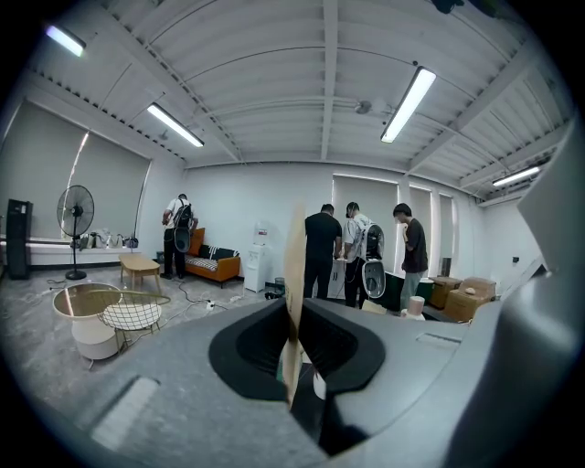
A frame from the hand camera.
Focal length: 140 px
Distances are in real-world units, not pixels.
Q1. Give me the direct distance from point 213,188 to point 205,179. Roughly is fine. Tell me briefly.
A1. Just about 0.5 m.

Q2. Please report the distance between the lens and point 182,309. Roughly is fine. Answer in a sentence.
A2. It's 1.4 m away.

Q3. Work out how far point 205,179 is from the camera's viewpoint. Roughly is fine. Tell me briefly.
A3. 3.3 m from the camera.

